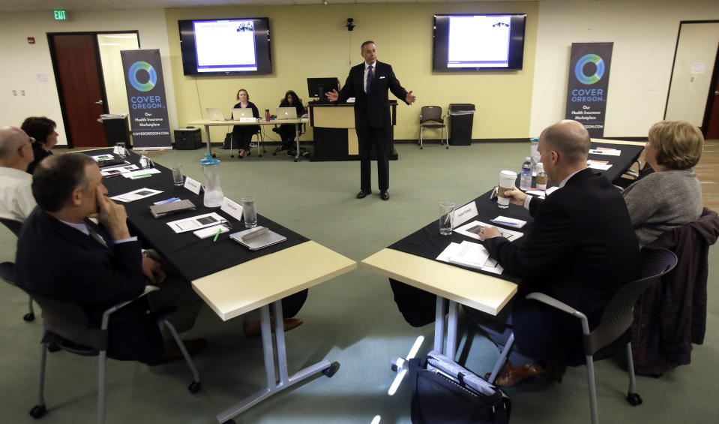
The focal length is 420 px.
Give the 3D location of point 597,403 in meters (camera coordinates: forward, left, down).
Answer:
(1.83, -1.04, 0.84)

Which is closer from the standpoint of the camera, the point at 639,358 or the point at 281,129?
the point at 639,358

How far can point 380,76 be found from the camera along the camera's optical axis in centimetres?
445

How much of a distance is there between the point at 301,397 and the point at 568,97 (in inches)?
316

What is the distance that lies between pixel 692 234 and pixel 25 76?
33.9 feet

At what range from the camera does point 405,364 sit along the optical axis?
6.58 feet

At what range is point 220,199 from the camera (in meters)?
2.34

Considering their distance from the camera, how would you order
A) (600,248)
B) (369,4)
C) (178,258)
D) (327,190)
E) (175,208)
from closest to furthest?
(600,248)
(178,258)
(175,208)
(327,190)
(369,4)

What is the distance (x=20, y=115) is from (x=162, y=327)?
27.1ft

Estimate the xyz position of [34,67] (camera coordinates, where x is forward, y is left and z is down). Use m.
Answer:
(7.96, 6.17, -2.75)

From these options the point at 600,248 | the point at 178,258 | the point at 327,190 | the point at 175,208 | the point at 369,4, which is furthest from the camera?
the point at 369,4

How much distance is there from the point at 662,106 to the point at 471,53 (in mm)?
3834

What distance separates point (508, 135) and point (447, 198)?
4.37 meters

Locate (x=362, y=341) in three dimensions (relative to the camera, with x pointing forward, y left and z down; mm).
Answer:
(2277, -16, 705)

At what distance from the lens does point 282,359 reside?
186 cm

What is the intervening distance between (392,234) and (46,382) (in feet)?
8.39

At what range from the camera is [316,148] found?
686 centimetres

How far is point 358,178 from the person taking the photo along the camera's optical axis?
222 inches

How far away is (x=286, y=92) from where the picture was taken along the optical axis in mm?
8062

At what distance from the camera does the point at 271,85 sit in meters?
8.17

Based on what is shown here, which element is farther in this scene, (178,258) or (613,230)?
(178,258)

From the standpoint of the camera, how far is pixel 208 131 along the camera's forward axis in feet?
23.6

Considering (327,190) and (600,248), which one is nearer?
(600,248)
